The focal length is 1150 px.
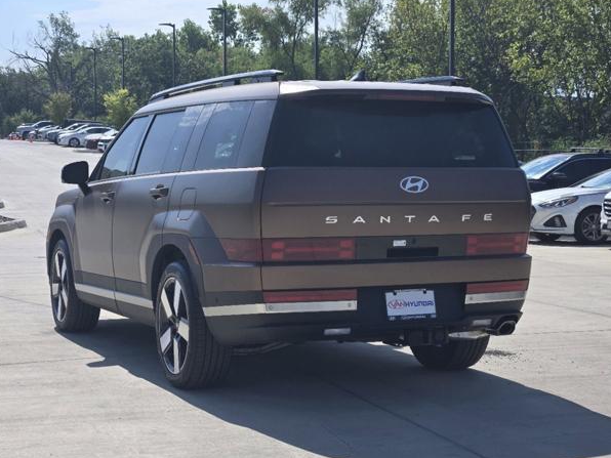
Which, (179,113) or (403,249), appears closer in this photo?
(403,249)

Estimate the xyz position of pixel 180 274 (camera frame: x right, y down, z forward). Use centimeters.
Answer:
(-81, 29, 746)

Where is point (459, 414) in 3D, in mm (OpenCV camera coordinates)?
(945, 1137, 7061)

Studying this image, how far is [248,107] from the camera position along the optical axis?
737 centimetres

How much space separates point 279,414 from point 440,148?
198cm

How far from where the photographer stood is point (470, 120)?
7.56 metres

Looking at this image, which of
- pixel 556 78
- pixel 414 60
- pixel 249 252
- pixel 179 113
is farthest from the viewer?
pixel 414 60

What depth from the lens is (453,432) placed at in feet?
21.6

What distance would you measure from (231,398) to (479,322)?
1671 millimetres

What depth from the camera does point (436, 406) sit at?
7.28 m

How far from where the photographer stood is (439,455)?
6.11 meters

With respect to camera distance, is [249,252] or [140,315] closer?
[249,252]

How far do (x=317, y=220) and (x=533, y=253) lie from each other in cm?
1296

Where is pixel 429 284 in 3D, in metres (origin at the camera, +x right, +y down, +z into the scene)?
(0.77, 0.35, 7.20)

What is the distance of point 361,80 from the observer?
817 centimetres

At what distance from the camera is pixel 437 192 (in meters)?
7.19

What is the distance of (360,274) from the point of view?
22.8ft

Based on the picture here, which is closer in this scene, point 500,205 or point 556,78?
point 500,205

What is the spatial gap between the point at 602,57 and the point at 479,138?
136ft

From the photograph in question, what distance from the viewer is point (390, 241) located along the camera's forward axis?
7.07m

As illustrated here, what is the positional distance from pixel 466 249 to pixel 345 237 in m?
0.88

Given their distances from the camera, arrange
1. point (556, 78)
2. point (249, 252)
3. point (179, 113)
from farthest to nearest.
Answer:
point (556, 78) > point (179, 113) > point (249, 252)

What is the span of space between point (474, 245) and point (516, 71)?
52.9 meters
